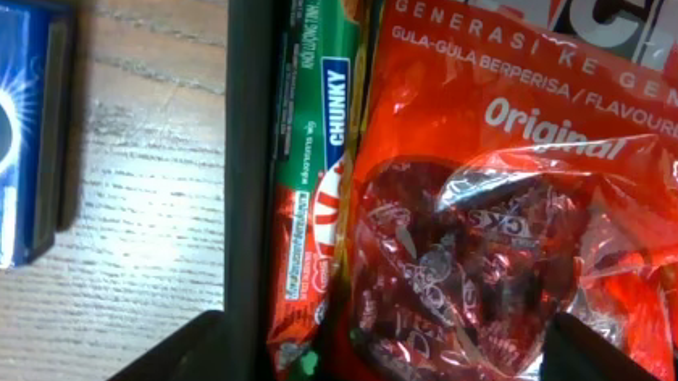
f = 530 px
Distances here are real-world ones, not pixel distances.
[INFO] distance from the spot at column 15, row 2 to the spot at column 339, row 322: 122 mm
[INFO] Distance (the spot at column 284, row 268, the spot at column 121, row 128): 73 mm
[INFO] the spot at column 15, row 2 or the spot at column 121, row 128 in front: the spot at column 15, row 2
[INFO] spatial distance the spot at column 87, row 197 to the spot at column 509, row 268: 137 mm
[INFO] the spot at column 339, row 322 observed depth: 151 mm
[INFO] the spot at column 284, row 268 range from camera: 146 mm
